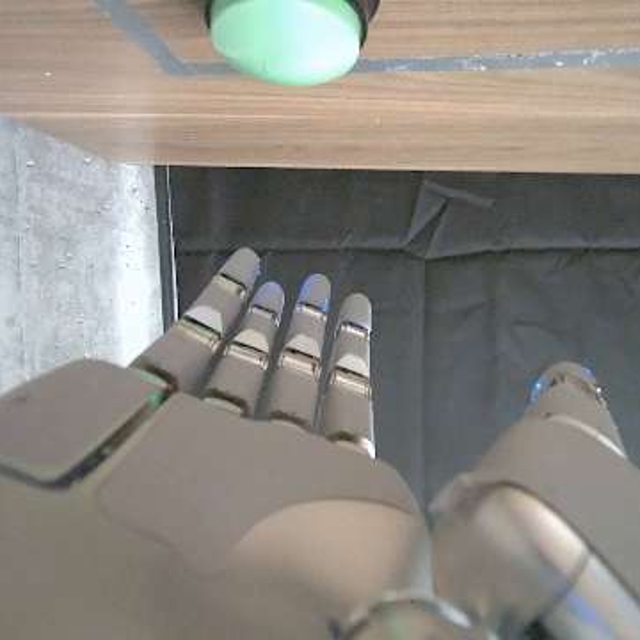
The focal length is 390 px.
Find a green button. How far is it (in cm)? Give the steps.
Pixel: (288, 41)
Endpoints: (214, 42), (360, 42)
Apparent size = 360 - 214 = 146 px
Physical size ≈ 6.5 cm
Depth = focal length · physical size / apparent size = 390 · 6.5 / 146 = 17.4 cm
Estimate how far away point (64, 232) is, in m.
0.484
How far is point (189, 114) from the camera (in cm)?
35.9
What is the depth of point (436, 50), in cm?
23.5
